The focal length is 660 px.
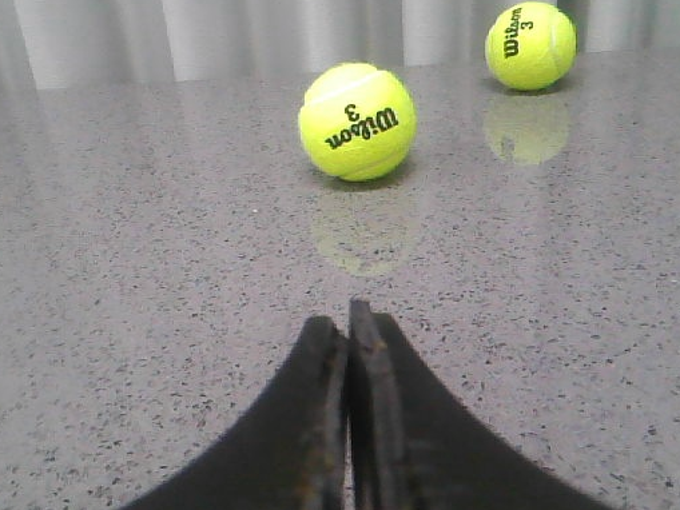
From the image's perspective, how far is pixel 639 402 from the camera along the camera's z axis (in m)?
0.211

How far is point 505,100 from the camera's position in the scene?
1.647ft

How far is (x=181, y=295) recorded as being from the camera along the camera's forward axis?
0.934ft

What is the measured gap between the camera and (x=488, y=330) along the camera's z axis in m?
0.247

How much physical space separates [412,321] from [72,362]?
128 mm

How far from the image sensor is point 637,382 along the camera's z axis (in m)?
0.219

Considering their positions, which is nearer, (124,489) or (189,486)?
(189,486)

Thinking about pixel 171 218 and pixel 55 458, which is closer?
pixel 55 458

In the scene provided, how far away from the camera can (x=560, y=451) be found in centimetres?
19.6

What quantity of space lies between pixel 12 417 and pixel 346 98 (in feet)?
0.698

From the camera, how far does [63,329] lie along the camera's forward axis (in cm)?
27.1

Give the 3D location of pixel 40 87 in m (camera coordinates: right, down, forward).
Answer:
(-0.293, -0.164, 0.643)

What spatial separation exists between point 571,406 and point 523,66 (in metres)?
0.336

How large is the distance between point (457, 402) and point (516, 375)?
0.149 meters

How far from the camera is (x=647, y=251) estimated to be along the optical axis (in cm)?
28.9

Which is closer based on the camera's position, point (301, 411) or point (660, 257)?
point (301, 411)

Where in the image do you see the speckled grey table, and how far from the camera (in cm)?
(92, 321), 27.4 cm

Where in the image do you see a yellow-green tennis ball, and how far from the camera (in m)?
(357,119), 0.342 m

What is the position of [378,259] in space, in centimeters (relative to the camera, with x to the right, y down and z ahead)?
(1.8, 0.2, 29.9)
